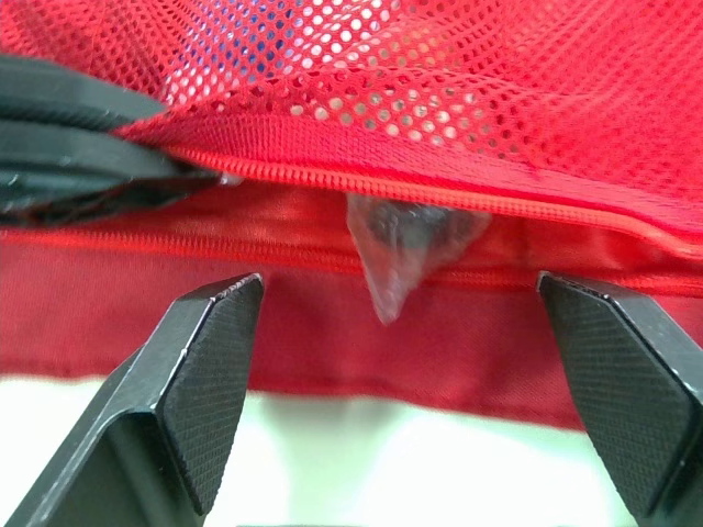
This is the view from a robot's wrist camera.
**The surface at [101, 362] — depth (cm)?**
The surface at [101, 362] sits about 10.7cm away.

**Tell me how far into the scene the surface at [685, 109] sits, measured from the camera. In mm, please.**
I'd estimate 110mm.

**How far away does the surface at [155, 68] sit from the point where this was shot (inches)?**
I'd say 4.4in.

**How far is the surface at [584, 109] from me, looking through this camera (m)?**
Depth: 0.103m.

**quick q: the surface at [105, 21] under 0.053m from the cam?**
no

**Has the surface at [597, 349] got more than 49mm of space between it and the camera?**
yes

